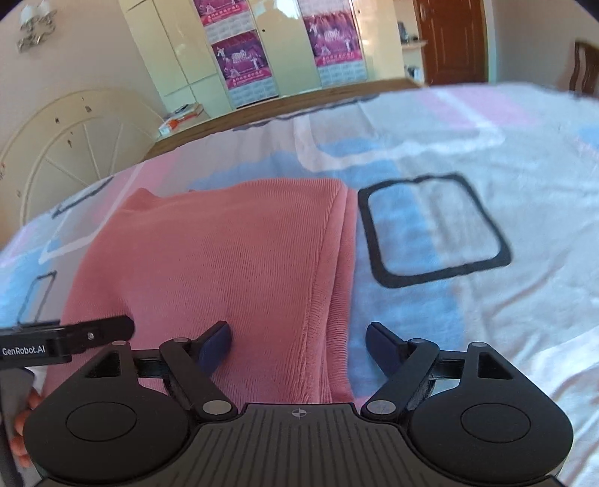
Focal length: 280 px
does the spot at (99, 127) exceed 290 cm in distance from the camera no
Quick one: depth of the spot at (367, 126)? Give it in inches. 12.4 in
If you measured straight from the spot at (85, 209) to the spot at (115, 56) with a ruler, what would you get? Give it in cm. 191.4 cm
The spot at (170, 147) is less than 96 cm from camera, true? no
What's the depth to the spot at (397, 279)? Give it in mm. 176 mm
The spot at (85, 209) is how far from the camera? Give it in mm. 446 mm
